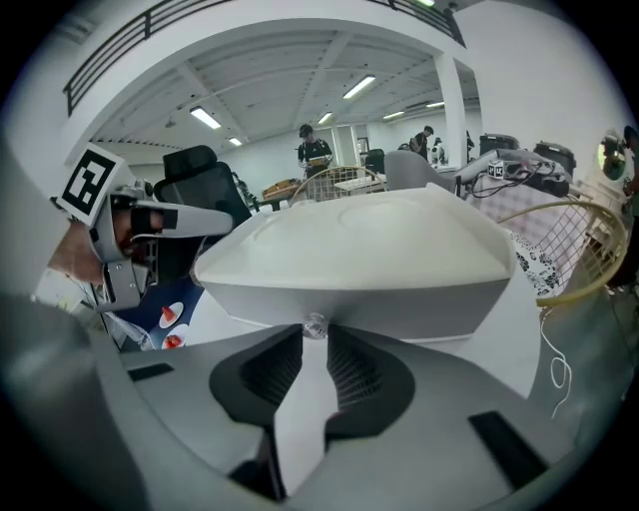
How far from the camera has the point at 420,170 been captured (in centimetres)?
65.0

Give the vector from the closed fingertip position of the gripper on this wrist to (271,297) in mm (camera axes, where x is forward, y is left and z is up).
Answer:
(3, 29, 19)

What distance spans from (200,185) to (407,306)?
1.114 meters

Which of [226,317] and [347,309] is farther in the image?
[226,317]

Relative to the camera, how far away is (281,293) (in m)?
0.097

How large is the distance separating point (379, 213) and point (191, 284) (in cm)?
96.7

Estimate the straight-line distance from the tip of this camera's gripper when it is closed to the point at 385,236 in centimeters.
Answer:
8.8

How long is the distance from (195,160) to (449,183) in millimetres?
1501

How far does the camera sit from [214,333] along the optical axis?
14.7 centimetres

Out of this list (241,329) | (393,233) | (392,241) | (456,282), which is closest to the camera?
(456,282)

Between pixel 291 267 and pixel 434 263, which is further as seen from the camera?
pixel 291 267

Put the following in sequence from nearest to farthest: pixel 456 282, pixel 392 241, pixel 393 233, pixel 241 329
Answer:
pixel 456 282
pixel 392 241
pixel 393 233
pixel 241 329

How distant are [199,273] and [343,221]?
0.147 meters

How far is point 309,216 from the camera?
16.4 centimetres

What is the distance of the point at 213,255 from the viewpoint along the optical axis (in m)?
0.138

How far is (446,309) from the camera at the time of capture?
77mm

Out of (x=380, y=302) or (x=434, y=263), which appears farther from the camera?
(x=380, y=302)

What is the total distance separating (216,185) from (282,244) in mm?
1026

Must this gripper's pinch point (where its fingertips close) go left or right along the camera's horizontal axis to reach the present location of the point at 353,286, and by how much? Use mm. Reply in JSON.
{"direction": "right", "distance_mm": 26}

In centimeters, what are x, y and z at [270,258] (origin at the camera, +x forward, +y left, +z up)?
(11.5, 3.8, -0.5)

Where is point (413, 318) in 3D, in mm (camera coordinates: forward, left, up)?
(88, -65, -45)

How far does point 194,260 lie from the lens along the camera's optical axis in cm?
16.0

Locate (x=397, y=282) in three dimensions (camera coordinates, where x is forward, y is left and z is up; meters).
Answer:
(0.068, -0.039, -0.015)

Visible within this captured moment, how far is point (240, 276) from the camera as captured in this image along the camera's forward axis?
106 mm

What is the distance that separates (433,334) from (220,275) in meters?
0.183

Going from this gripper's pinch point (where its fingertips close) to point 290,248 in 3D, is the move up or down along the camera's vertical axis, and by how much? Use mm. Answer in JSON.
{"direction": "up", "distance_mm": 57}

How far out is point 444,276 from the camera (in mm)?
74
